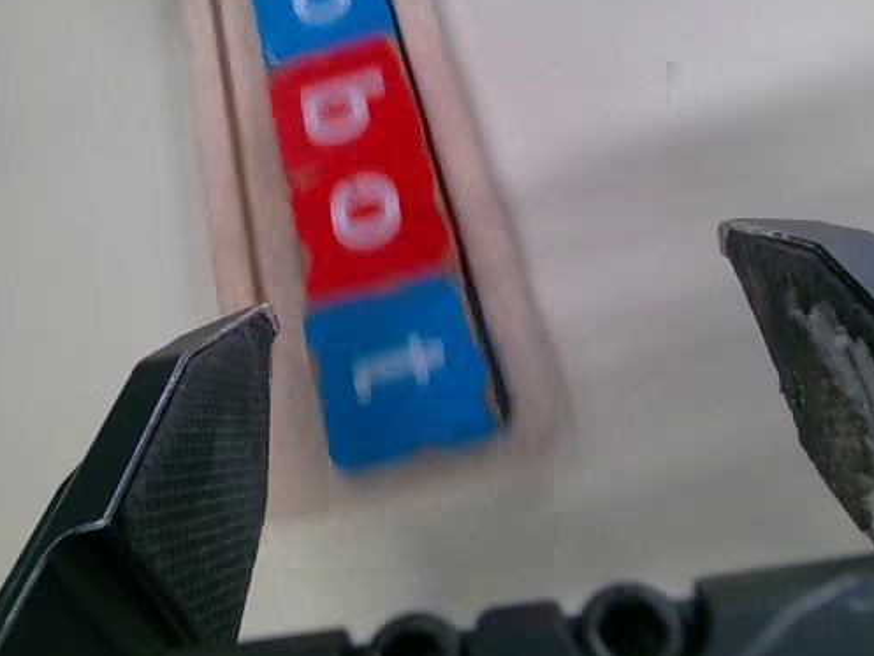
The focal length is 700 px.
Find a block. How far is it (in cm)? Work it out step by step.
Position in the image: (403, 382)
Edge pixels: (319, 391), (483, 353)
Size in the image = sqrt((483 - 319)^2 + (391 - 353)^2) = 168 px
Actual size ≈ 3.1 cm
Distance = focal length * actual size / size in the image = 700 * 3.1 / 168 = 12.9 cm
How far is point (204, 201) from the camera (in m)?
0.150
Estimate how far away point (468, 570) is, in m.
0.118
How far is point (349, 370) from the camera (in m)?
0.126
